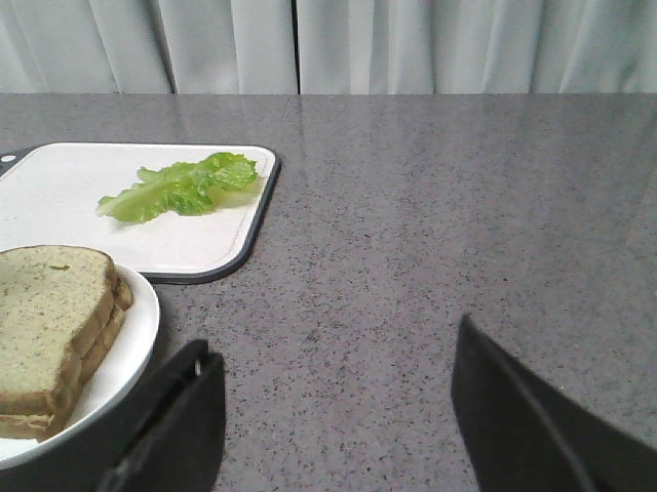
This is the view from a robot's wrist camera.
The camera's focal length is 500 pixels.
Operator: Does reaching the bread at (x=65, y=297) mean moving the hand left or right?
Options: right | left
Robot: left
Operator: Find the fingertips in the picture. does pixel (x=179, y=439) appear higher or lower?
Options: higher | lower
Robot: lower
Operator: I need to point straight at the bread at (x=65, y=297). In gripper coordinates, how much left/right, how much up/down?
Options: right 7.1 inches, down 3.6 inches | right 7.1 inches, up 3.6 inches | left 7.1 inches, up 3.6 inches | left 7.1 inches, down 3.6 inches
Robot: left 7.1 inches, down 3.6 inches
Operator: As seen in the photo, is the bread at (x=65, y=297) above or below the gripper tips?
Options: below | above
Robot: above
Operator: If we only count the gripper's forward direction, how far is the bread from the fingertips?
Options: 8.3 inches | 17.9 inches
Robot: 8.3 inches
